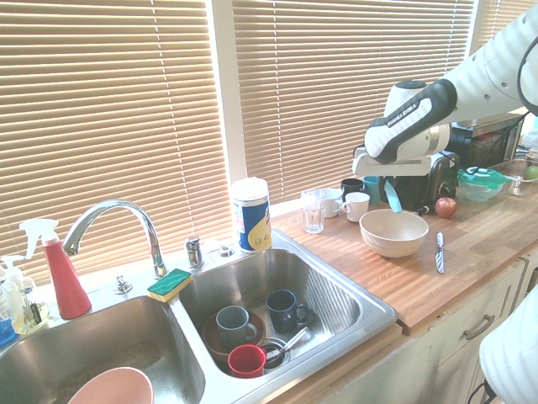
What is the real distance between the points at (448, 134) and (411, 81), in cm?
15.0
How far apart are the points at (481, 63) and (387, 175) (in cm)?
43.3
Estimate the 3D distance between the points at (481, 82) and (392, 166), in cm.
39.7
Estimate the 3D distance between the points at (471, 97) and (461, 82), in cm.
2.7
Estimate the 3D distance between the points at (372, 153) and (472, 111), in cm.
21.4
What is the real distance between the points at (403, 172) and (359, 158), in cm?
12.8
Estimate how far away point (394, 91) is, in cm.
72.9
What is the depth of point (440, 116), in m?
0.530
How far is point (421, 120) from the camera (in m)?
0.559
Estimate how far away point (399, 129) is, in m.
0.612
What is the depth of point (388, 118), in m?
0.634
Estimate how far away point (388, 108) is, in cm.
75.3
